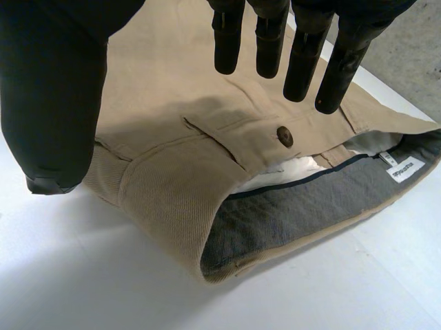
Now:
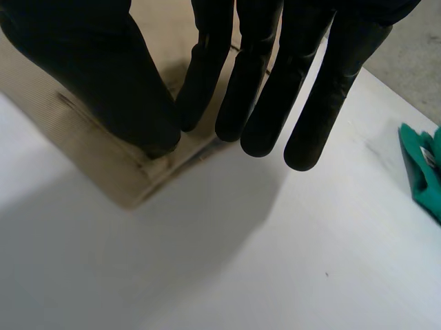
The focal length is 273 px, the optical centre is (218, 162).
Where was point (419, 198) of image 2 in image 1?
out of view
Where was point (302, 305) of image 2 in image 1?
out of view
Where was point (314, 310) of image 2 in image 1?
out of view
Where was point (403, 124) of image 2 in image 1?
out of view
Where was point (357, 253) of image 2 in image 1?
out of view
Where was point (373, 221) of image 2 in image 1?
out of view
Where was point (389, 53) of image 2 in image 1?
out of view
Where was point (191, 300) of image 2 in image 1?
out of view
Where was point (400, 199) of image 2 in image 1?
out of view
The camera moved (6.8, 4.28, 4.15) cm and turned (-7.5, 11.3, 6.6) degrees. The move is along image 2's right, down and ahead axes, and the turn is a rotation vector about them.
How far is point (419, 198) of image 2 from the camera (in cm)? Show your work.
In image 1: out of view, so can't triangulate
Depth by eye ~ 24.2 cm
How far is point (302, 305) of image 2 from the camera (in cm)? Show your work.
In image 1: out of view, so can't triangulate
Depth by eye ~ 12.5 cm
